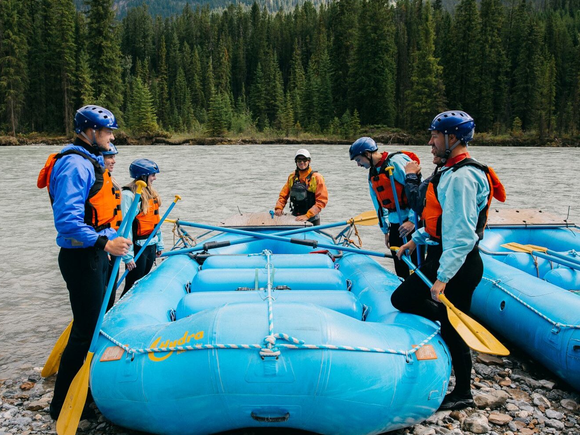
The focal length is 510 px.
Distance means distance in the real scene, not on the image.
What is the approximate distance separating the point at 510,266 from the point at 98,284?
3.49m

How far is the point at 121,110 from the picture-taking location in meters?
54.1

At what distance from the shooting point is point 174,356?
2.54 meters

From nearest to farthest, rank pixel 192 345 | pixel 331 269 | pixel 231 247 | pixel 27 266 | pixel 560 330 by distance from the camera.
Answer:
pixel 192 345
pixel 560 330
pixel 331 269
pixel 231 247
pixel 27 266

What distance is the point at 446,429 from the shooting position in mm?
3043

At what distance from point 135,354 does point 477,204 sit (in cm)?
194

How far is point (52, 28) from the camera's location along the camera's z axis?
132 feet

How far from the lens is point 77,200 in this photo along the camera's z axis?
101 inches

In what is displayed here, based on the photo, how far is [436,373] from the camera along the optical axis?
2765 millimetres

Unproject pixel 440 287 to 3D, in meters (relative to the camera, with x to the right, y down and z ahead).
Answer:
(0.78, 0.36, 2.72)

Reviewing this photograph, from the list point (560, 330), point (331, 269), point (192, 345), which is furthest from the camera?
point (331, 269)

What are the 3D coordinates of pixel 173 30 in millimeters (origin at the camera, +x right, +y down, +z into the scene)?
(-16694, -26778, 73008)

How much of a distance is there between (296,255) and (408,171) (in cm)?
129

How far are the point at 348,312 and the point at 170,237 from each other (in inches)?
227

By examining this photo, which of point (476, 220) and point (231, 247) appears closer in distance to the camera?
point (476, 220)

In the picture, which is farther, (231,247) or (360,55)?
(360,55)

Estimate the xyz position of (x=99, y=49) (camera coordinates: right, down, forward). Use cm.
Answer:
(-1579, -1387, 4176)

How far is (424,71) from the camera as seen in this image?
41.8 m

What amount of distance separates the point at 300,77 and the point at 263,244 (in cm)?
5116

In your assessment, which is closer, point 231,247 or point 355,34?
point 231,247

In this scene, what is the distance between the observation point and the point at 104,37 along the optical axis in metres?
42.0

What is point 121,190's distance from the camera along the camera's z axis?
4.30 m

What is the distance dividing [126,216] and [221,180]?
1360 centimetres
